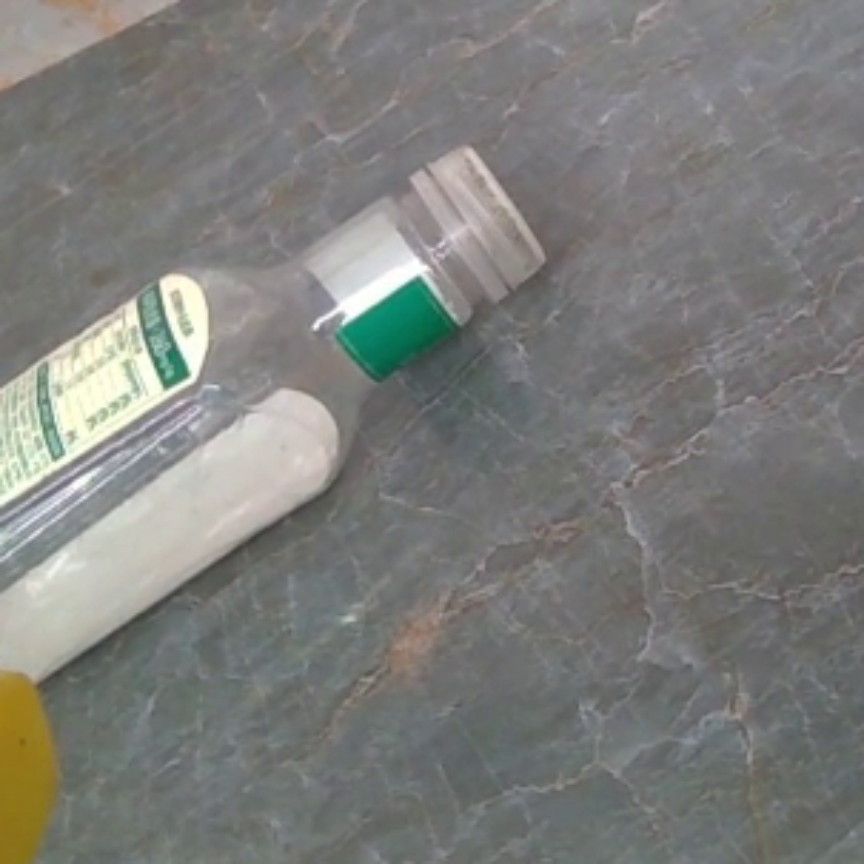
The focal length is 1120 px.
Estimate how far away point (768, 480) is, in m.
0.255
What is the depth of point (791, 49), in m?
0.329
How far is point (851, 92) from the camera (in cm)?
31.0
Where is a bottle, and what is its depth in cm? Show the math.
Position in the image: (198, 414)
Edge pixels: (88, 328), (234, 546)
Size in pixels = sqrt((234 - 88)^2 + (546 - 328)^2) = 262 px
True size ≈ 6.8 cm
Distance from the camera = focal length * true size / size in pixels = 1120 * 6.8 / 262 = 29.1 cm
